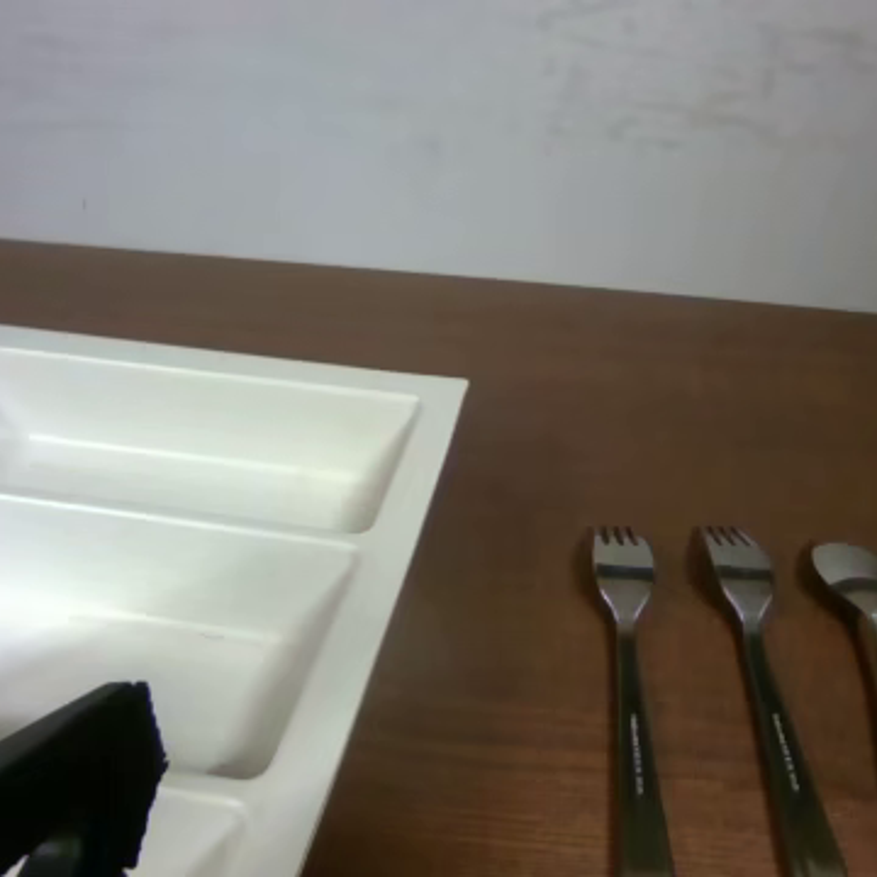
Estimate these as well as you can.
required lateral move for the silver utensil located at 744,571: right
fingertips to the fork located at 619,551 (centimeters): 26.3
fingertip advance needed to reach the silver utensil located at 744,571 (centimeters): 22.3
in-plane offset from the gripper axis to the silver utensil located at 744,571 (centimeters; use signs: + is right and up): 9.4, -12.9
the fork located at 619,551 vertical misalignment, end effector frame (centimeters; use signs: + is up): -12.3
